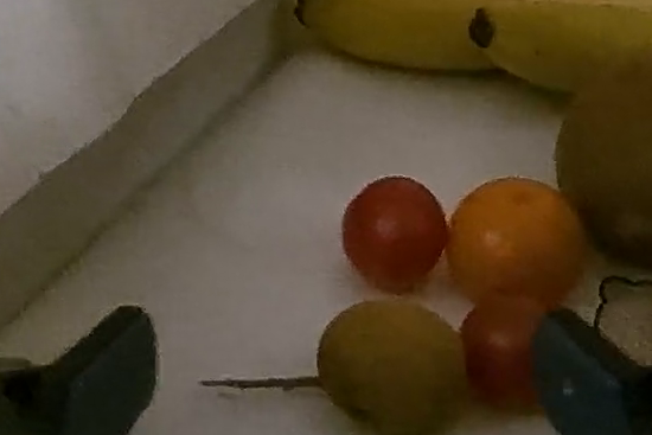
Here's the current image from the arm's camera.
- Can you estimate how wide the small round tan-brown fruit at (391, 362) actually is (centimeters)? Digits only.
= 3.0
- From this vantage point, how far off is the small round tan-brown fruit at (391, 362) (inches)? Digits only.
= 6.3
